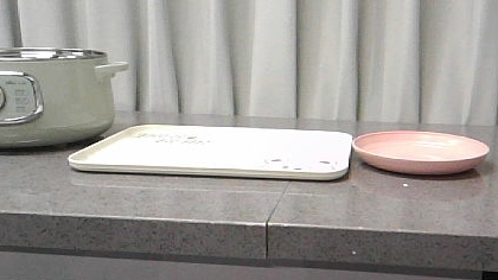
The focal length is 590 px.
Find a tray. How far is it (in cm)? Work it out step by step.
Position in the image: (146, 148)
Endpoints: (88, 146), (349, 156)
Span in the image = sqrt((349 - 88)**2 + (156 - 146)**2) = 261 px
Real span ~ 38.0 cm
Depth = focal length * real span / span in the image = 590 * 38.0 / 261 = 85.9 cm
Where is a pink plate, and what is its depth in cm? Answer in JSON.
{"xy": [417, 145], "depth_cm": 94.1}
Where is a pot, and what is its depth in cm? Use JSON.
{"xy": [23, 97], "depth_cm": 83.6}
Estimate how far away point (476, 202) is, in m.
0.704
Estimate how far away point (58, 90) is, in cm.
86.6
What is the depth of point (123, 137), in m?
0.964
